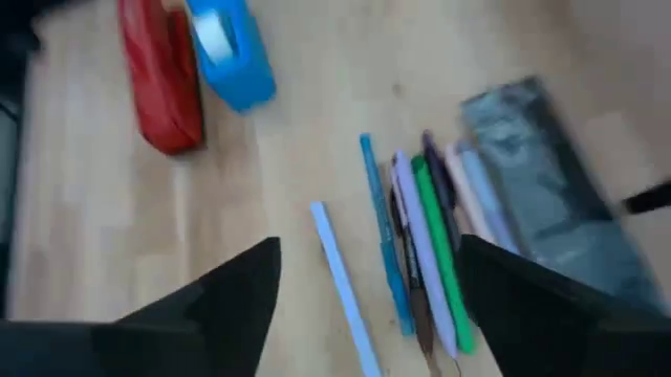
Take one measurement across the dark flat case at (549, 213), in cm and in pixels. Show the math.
True size ≈ 5.9 cm
Opposite edges: (514, 234), (594, 188)
Size in pixels = √((594 - 514)² + (234 - 188)²) = 92 px
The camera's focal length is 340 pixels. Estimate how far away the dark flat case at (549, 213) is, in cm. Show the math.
Depth = focal length · true size / size in pixels = 340 · 5.9 / 92 = 21.8 cm
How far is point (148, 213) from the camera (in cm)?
31.3
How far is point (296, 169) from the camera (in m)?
0.287
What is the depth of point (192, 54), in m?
0.339
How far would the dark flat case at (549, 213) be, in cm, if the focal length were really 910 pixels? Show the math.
Depth = focal length · true size / size in pixels = 910 · 5.9 / 92 = 58.4 cm
